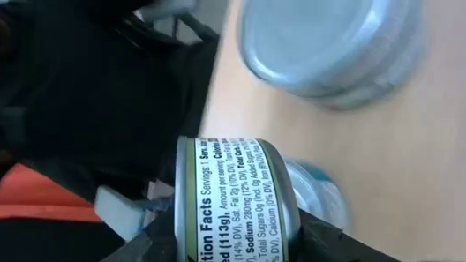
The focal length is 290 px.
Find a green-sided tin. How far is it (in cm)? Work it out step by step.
Pixel: (237, 213)
Endpoints: (175, 228), (299, 228)
Span in the image = 299 - 175 = 124 px
Actual span ~ 3.5 cm
Depth = focal length * actual span / span in the image = 290 * 3.5 / 124 = 8.2 cm
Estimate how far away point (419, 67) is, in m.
0.162
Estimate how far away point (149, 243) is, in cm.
6.9
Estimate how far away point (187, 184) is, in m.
0.085
